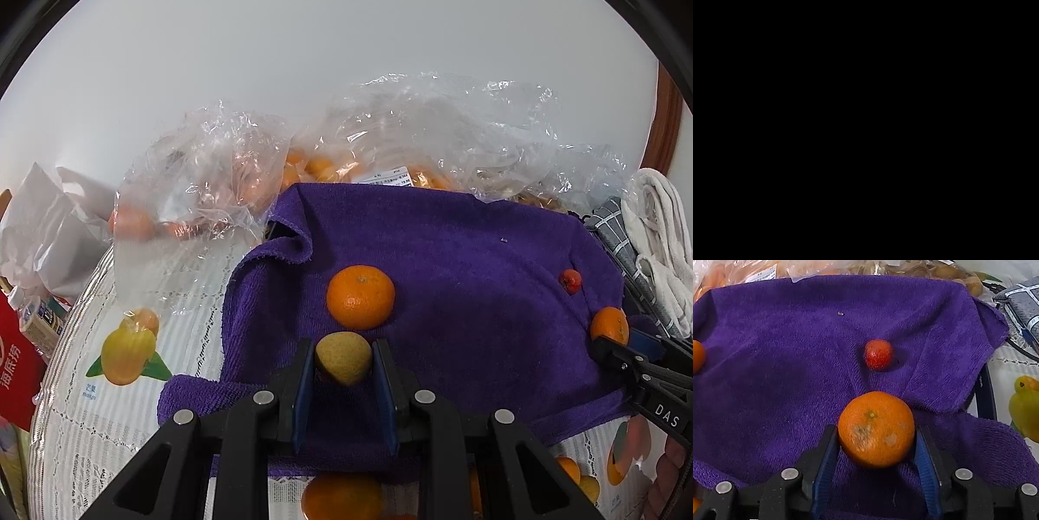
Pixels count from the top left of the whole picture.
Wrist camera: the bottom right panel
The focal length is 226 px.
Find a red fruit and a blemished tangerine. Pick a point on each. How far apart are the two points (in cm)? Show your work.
Red fruit: pixel (878, 354), depth ~ 15.6 cm
Blemished tangerine: pixel (876, 428), depth ~ 10.2 cm
Gap across the image ~ 3.9 cm
Depth gap = 15.6 - 10.2 = 5.4 cm
Total distance = sqrt(gap across the image**2 + depth gap**2) = sqrt(3.9**2 + 5.4**2) = 6.7 cm
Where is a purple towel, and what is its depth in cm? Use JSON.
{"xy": [784, 330], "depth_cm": 20.9}
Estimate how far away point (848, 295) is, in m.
0.21
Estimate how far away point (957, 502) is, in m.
0.07
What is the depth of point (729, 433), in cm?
13.7
